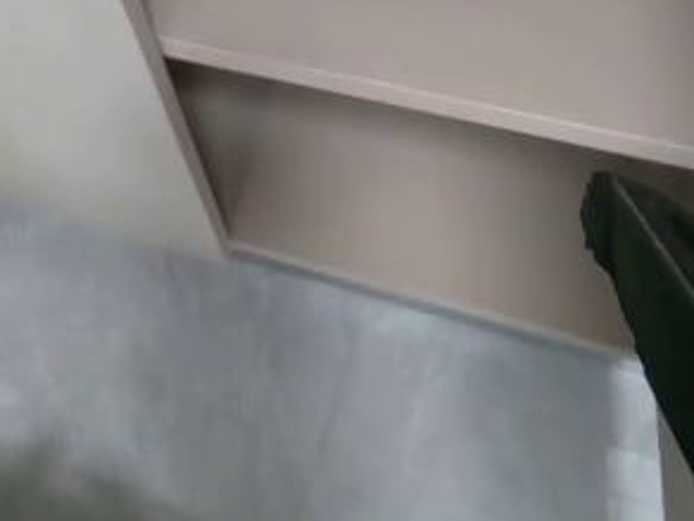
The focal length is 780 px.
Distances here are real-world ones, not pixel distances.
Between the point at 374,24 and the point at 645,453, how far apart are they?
0.48 metres

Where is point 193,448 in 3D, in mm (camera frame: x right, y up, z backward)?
(-150, -181, -756)

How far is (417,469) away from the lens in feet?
2.45

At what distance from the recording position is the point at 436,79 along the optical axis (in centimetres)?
45.0

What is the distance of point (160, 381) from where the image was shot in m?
0.78

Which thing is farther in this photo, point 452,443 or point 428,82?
point 452,443

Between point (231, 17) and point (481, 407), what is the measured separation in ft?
1.50

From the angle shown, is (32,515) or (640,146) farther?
(32,515)

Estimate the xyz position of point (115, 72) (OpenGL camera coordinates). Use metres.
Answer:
(-0.143, 0.116, -0.462)

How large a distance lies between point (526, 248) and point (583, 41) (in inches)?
10.73

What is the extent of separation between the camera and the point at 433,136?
2.469 ft

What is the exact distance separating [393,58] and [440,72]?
0.03 metres

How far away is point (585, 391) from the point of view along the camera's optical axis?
0.77 m

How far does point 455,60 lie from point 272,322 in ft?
1.36

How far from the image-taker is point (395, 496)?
0.74 meters

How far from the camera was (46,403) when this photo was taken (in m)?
0.78

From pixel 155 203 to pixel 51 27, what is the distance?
24.1 centimetres

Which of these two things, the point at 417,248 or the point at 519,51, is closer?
the point at 519,51

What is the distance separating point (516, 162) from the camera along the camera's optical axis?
73.9 centimetres

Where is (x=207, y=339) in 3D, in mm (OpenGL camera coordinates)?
(-144, -80, -798)

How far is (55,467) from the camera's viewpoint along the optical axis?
752 millimetres
